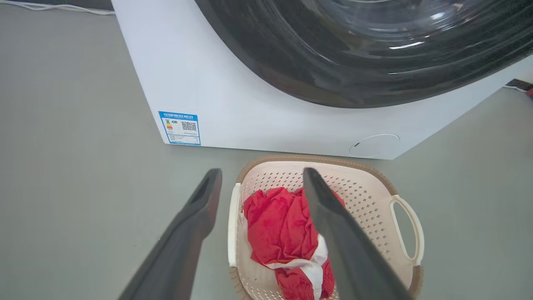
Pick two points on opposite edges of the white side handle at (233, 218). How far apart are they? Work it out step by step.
True size ≈ 12.0 cm
Edge pixels: (231, 266), (235, 184)
Apparent size = √((235 − 231)² + (266 − 184)²) = 82 px
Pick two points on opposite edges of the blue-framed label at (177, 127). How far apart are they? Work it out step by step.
True size ≈ 7.6 cm
Edge pixels: (164, 127), (198, 129)
Apparent size = √((198 − 164)² + (129 − 127)²) = 34 px
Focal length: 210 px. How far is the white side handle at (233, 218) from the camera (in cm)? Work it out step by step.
Depth = focal length × true size / apparent size = 210 × 12.0 / 82 = 30.7 cm
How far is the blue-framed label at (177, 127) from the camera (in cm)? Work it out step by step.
Depth = focal length × true size / apparent size = 210 × 7.6 / 34 = 46.9 cm
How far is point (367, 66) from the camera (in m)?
0.292
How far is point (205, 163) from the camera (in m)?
0.515
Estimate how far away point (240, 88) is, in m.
0.349
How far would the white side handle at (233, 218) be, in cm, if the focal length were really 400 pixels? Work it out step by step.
Depth = focal length × true size / apparent size = 400 × 12.0 / 82 = 58.5 cm
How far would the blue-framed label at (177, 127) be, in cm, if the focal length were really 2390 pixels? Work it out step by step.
Depth = focal length × true size / apparent size = 2390 × 7.6 / 34 = 534.2 cm
